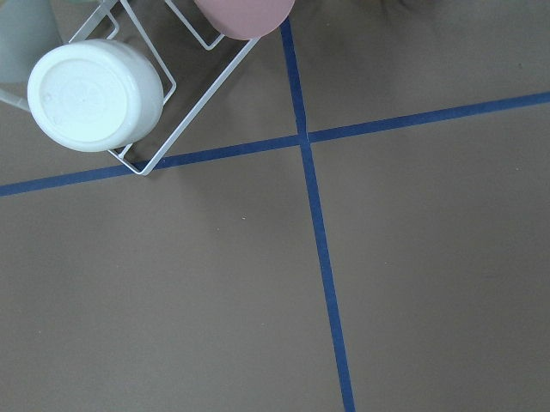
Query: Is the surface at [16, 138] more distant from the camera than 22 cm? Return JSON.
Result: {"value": true}
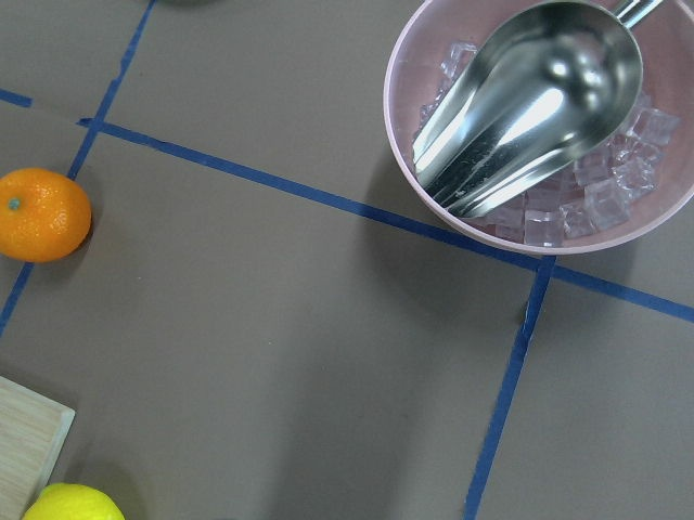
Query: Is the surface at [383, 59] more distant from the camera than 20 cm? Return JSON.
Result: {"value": true}
